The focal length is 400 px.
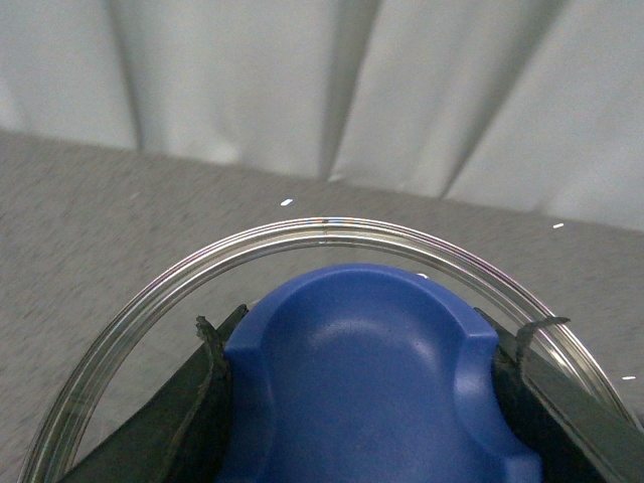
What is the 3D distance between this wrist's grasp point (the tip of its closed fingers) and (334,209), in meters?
0.287

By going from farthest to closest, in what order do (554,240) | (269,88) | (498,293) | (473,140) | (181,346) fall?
(554,240) > (473,140) > (269,88) > (181,346) > (498,293)

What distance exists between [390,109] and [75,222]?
279 millimetres

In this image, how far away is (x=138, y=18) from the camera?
1.051 feet

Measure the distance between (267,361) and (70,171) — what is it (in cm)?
37.2

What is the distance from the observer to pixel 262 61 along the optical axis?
0.324 metres

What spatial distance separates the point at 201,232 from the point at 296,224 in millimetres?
211

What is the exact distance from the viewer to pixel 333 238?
0.149 m

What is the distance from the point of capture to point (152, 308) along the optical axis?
0.134 meters

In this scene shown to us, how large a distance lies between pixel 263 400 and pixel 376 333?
0.028 meters

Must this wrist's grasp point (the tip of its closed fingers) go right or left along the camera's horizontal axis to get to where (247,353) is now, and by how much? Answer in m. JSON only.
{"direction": "left", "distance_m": 0.025}

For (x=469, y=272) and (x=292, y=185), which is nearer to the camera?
(x=469, y=272)

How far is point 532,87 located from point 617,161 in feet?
0.457

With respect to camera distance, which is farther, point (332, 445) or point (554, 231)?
point (554, 231)

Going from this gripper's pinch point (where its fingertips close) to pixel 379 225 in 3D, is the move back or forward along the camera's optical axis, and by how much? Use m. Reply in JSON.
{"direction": "forward", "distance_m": 0.052}

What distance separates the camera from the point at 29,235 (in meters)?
0.312

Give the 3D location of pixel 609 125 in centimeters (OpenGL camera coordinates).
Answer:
(26.0, 11.1, -35.9)

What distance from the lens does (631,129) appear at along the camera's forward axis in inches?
14.06

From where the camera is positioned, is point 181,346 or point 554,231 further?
point 554,231

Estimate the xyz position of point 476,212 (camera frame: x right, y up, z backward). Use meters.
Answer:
(0.161, 0.036, -0.416)

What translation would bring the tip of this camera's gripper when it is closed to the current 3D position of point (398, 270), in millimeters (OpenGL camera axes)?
(7, 13, 11)

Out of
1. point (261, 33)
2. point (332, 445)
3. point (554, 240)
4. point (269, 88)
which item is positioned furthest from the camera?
point (554, 240)

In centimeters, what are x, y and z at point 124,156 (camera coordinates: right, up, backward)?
(-19.3, 8.9, -39.1)

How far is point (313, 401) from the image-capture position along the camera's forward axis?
0.080 meters

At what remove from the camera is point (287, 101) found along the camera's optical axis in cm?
34.7

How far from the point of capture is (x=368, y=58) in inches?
11.97

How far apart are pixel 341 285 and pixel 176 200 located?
0.308m
